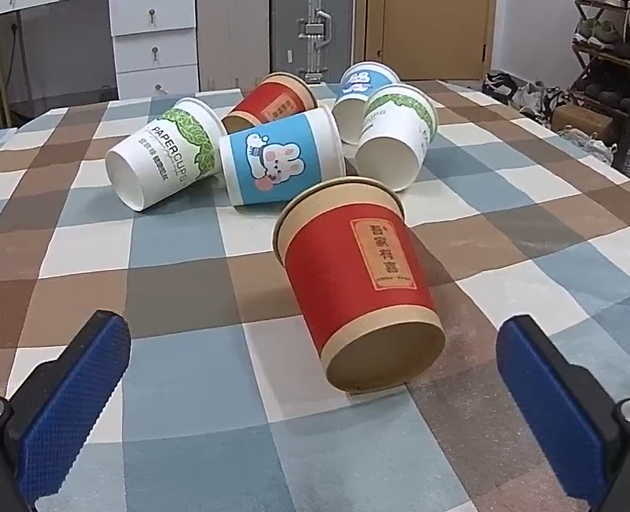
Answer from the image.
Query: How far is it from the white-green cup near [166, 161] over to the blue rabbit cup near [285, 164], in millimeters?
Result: roughly 90 mm
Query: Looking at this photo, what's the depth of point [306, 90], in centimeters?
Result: About 40.5 cm.
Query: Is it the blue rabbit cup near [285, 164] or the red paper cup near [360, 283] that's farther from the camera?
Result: the blue rabbit cup
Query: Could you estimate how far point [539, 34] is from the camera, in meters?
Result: Depth: 2.081 m.
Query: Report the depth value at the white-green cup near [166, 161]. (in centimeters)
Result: Roughly 31.0 cm.
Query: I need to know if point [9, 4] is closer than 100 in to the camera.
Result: Yes.
